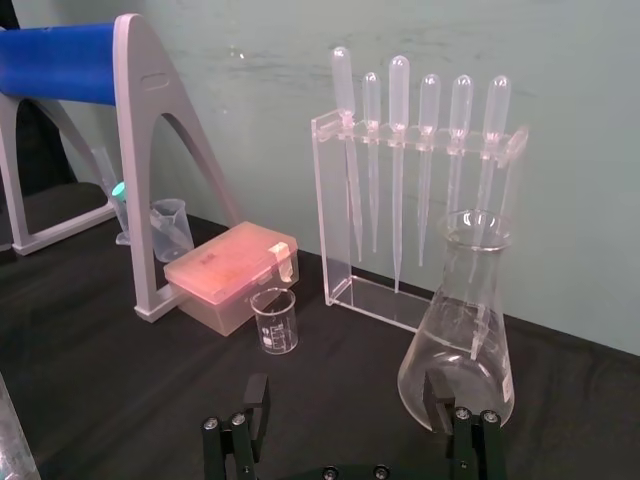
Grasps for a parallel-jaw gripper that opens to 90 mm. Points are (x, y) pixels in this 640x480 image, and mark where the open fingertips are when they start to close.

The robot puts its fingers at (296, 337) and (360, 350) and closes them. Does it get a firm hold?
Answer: No

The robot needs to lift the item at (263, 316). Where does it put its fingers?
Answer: [[241, 339], [314, 328]]

